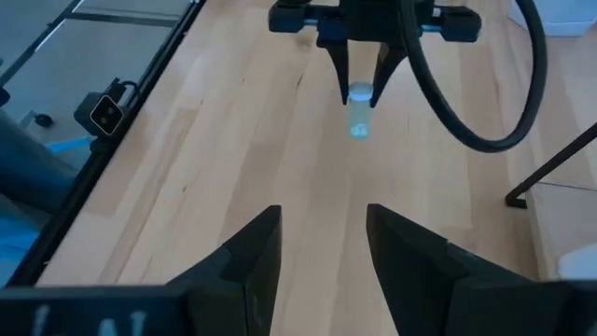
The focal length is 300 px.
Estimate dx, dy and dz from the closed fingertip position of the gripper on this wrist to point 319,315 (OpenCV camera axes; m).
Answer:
(0.012, 0.132, 0.195)

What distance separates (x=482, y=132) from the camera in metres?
0.402

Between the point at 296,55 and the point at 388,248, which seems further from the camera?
the point at 296,55

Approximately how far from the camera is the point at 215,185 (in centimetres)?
38.7

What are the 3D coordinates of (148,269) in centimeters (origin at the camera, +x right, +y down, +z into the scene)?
(-16.6, 11.5, 33.7)

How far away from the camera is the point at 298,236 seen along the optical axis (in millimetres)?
347

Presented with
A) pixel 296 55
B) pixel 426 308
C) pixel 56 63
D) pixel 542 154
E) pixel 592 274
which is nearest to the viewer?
pixel 426 308

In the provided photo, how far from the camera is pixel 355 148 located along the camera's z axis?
1.318ft

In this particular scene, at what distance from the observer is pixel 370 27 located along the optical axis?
23.9cm

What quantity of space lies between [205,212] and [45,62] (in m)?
2.233

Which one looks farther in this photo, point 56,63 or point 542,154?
point 56,63

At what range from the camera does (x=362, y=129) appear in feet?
1.152

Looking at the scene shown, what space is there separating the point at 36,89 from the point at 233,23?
1.870m

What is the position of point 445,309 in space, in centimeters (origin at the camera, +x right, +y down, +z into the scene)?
(3.1, 3.0, 6.2)

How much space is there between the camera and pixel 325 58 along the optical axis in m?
0.492

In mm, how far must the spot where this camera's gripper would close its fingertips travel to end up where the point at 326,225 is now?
248

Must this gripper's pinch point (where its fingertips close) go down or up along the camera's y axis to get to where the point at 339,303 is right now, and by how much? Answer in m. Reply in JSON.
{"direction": "down", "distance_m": 0.122}

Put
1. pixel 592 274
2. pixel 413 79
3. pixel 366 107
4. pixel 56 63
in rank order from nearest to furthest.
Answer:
pixel 592 274, pixel 366 107, pixel 413 79, pixel 56 63

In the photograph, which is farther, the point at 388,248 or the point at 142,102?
the point at 142,102

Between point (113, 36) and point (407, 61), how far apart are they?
84.24 inches

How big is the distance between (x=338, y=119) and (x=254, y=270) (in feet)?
1.250

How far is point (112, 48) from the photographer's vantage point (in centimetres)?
190.2

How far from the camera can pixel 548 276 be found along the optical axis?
26.9cm

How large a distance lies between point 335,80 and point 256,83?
0.405 feet

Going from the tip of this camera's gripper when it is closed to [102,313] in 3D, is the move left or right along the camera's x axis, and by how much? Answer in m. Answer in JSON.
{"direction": "left", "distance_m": 0.033}

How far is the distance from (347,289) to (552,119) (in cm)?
36.4

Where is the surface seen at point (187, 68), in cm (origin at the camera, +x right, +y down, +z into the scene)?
(-18.3, -16.4, 50.1)
